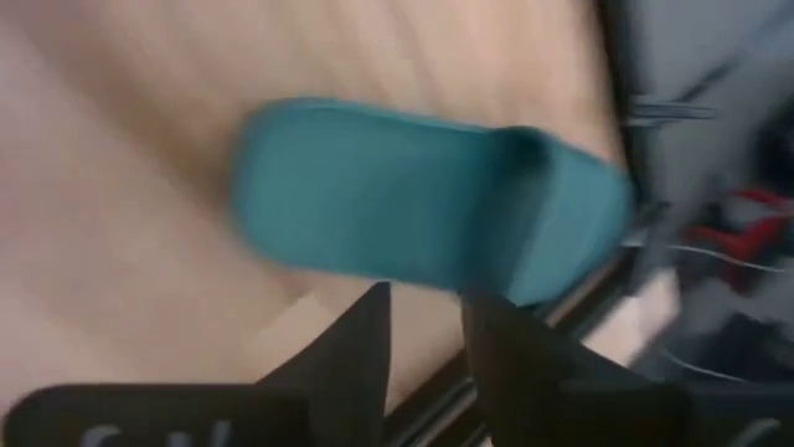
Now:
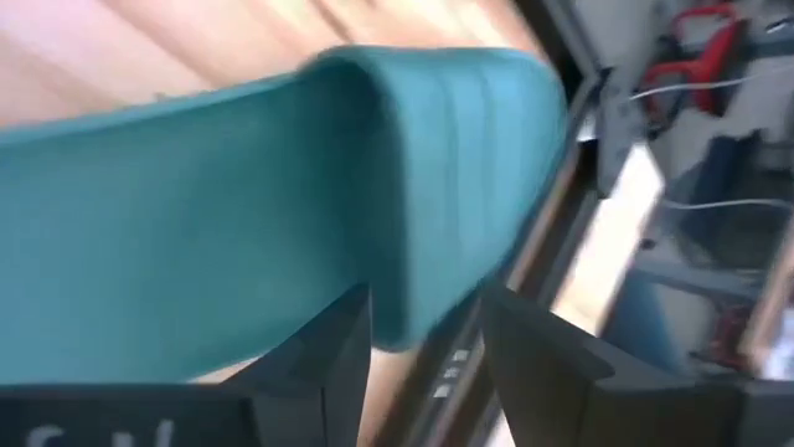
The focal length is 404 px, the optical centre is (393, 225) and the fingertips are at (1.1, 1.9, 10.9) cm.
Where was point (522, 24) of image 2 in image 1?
[620, 149]
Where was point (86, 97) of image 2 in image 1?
[380, 92]
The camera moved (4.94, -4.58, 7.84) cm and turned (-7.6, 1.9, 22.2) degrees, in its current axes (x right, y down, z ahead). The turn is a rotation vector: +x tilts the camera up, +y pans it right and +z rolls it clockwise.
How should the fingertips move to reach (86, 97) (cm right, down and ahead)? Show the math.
Same point in image 1: (380, 92)
Lens distortion: small
Corrected for the turn = (380, 92) rotated by (7.6, -1.9, -22.2) degrees = (303, 49)
Parallax in x = 303 - 86 = 217 px
Pixels from centre = 303 - 393 = -90 px
Depth = (focal length * move right - pixels from centre * move ahead) / parallax = (404 * 4.94 - (-90) * 7.84) / 217 = (1995.76 - (-705.6)) / 217 = 2701.36 / 217 = 12.4 cm
Right of the camera: about -9.6 cm
Down from the camera: about -4.0 cm
Offset = (right, down, depth) - fingertips = (-9.6, -4.0, 12.4) - (1.1, 1.9, 10.9) = (-10.7, -5.9, 1.5) cm
Would closing now pinch that exact spot? no
